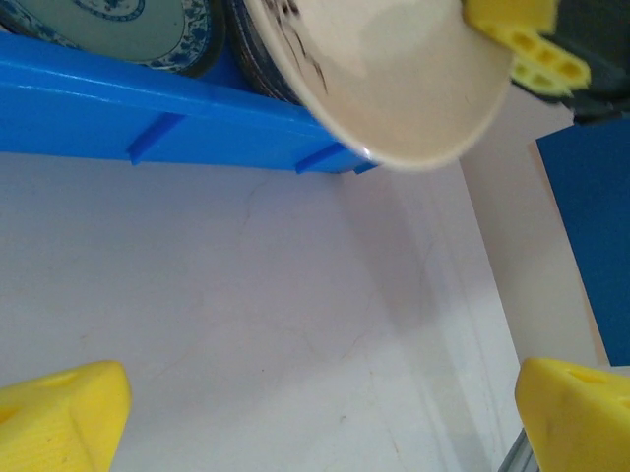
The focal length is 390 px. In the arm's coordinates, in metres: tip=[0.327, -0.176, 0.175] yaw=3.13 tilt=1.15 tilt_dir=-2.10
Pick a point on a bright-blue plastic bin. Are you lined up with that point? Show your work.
Bright-blue plastic bin: at (93, 88)
Where the gripper would land, going straight down: (86, 405)
Error right in the image ≈ -0.055 m
Error up in the image ≈ 0.100 m
Image right, in the arm's axes = (cos(yaw), sin(yaw)) = (cos(3.13), sin(3.13)) = (-1.000, 0.012)
Image up, in the arm's axes = (-sin(yaw), cos(yaw)) = (-0.012, -1.000)
Move = error right × image right + error up × image up = -0.055 × (-1.000, 0.012) + 0.100 × (-0.012, -1.000) = (0.054, -0.101) m
New position = tip + move = (0.327, -0.176) + (0.054, -0.101) = (0.381, -0.277) m
Length of the move = √(0.054² + (-0.101)²) = 0.115 m
Lined up (within 0.02 m)? 0.115 ≥ 0.02, so no
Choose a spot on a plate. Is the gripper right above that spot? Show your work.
Plate: at (167, 34)
Where the gripper would land, going straight down: (86, 405)
Error right in the image ≈ -0.020 m, after correcting for the viewing angle (in raw pixels, the point is right of the landing spot)
Error up in the image ≈ 0.216 m
Image right, in the arm's axes = (cos(yaw), sin(yaw)) = (cos(3.13), sin(3.13)) = (-1.000, 0.012)
Image up, in the arm's axes = (-sin(yaw), cos(yaw)) = (-0.012, -1.000)
Move = error right × image right + error up × image up = -0.020 × (-1.000, 0.012) + 0.216 × (-0.012, -1.000) = (0.017, -0.216) m
New position = tip + move = (0.327, -0.176) + (0.017, -0.216) = (0.344, -0.392) m
Length of the move = √(0.017² + (-0.216)²) = 0.217 m
Lined up (within 0.02 m)? 0.217 ≥ 0.02, so no
